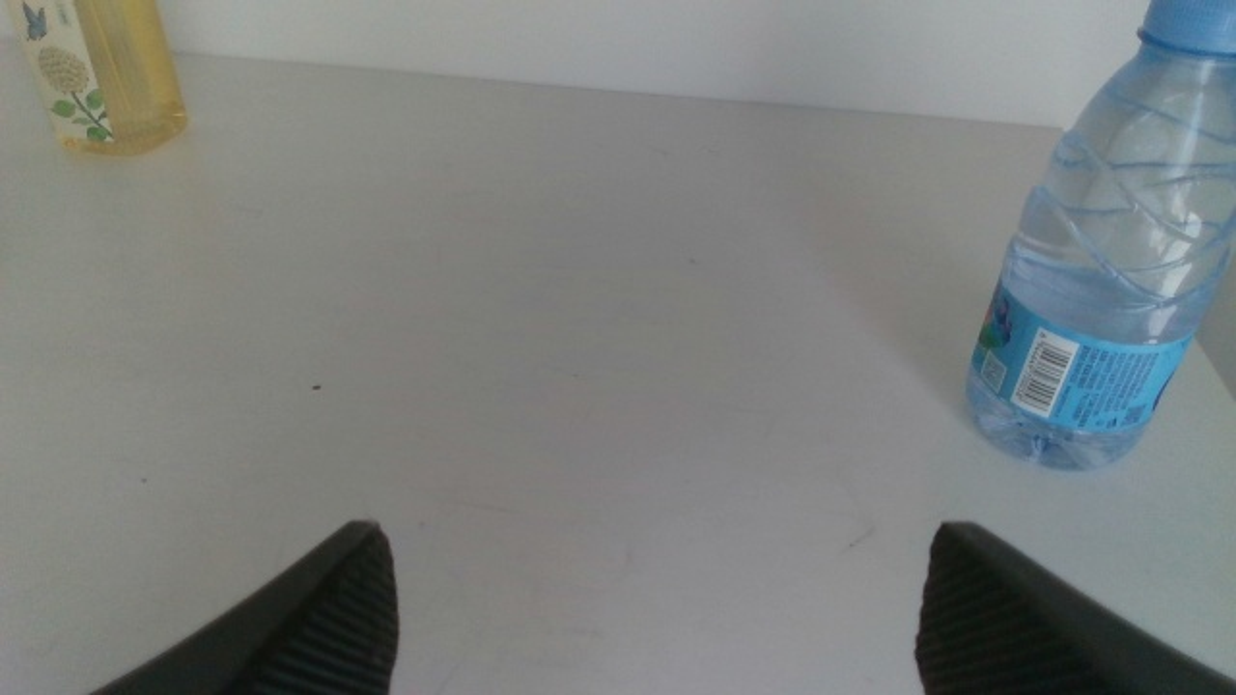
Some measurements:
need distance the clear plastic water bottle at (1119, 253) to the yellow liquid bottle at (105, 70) Around 19.5 inches, point to point.
